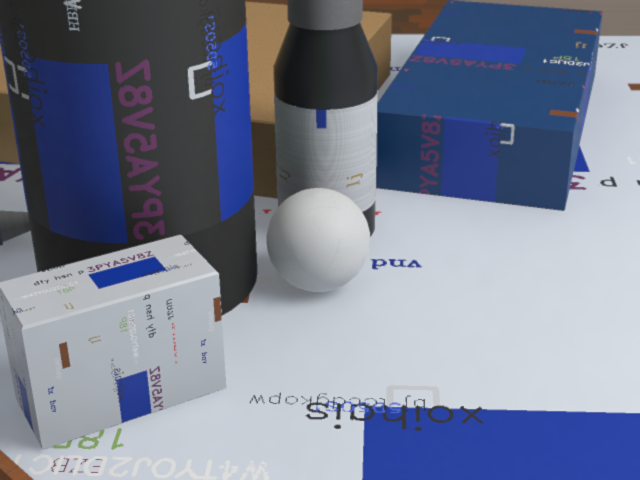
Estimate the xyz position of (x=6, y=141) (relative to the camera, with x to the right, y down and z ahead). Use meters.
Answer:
(-0.156, -0.049, 0.531)

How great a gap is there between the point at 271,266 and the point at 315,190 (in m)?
0.05

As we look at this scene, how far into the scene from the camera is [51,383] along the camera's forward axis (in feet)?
1.09

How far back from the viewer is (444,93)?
50.5cm

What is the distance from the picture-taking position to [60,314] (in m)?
0.33

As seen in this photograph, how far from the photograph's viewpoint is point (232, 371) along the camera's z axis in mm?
378

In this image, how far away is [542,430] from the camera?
348 mm

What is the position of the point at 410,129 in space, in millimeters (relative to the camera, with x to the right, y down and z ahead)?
(41, -50, 487)

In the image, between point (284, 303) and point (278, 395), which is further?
point (284, 303)

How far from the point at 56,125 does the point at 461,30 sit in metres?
0.29

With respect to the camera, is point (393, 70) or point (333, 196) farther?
point (393, 70)

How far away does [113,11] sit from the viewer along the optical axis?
1.113 ft

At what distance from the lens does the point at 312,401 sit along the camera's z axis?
0.36 m

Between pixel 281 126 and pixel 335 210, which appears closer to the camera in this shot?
pixel 335 210

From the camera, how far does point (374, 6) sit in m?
2.87

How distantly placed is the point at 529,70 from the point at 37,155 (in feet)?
0.86

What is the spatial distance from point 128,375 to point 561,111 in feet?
0.80
